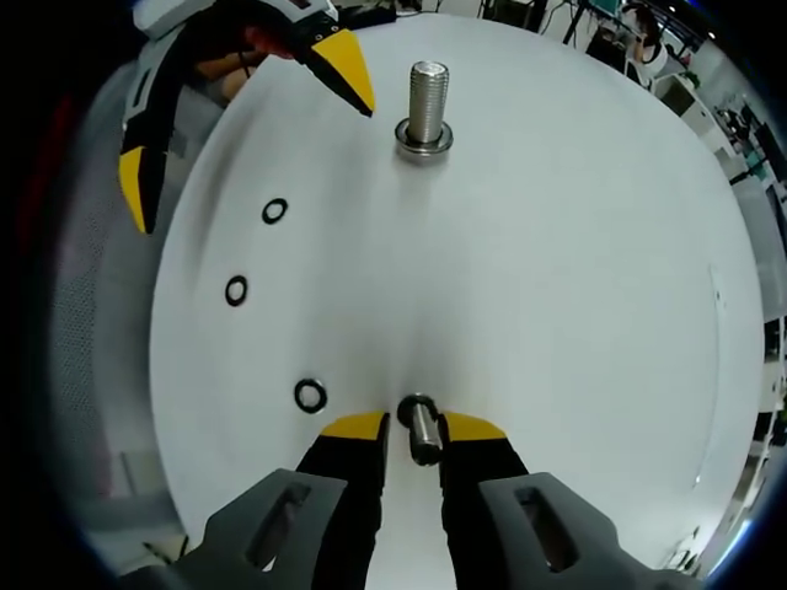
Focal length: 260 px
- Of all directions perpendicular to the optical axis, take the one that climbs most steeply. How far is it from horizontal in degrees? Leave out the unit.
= 12
